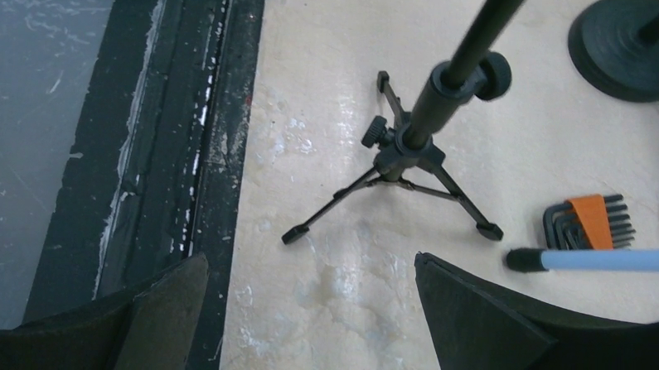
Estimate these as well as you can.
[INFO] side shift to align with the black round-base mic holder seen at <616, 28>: right 27.7 cm
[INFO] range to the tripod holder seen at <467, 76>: 13.9 cm
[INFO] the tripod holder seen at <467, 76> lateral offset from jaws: right 6.1 cm
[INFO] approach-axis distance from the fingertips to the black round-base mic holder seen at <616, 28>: 24.1 cm
